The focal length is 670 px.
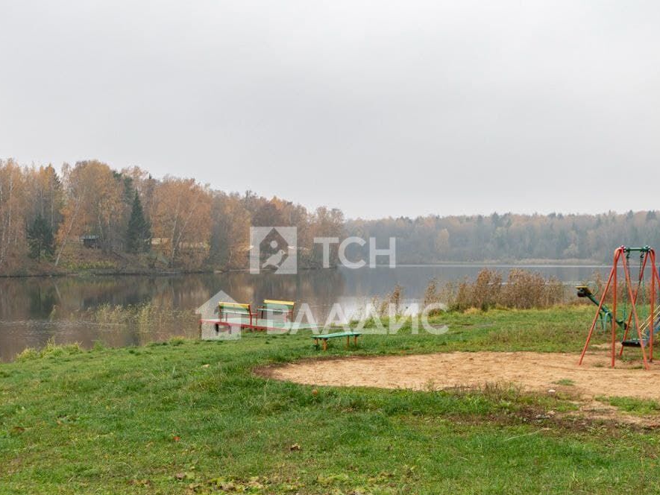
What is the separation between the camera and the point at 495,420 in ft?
26.2

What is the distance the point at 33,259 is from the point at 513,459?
74.6 metres

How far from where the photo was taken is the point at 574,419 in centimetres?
801

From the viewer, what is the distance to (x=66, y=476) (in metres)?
6.26

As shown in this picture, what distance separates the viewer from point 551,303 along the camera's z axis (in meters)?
27.3

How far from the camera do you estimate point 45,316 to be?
111 ft

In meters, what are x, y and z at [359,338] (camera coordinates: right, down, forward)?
(0.72, 2.28, 16.73)

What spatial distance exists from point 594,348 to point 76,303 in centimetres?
3411

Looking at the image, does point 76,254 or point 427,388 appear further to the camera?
point 76,254

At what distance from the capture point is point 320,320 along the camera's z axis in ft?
95.9

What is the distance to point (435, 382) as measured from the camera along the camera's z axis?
10.5 m

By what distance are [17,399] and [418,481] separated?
7.01 m

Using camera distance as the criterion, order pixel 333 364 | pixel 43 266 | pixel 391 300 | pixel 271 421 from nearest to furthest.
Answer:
pixel 271 421
pixel 333 364
pixel 391 300
pixel 43 266

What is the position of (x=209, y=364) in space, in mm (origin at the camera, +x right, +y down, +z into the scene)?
(-2227, 2181, 12391)

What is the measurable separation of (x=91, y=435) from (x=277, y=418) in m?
2.19

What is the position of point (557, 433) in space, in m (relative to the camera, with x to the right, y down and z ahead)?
(2.49, 2.04, 7.39)

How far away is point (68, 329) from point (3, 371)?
46.5ft

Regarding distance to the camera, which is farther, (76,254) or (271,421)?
(76,254)

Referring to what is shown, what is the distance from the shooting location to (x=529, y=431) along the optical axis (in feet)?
24.5

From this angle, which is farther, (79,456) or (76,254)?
(76,254)

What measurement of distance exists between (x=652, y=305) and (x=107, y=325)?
22.2 meters

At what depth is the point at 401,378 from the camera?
11.0 metres

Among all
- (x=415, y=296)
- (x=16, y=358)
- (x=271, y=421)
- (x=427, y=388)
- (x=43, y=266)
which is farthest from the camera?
(x=43, y=266)
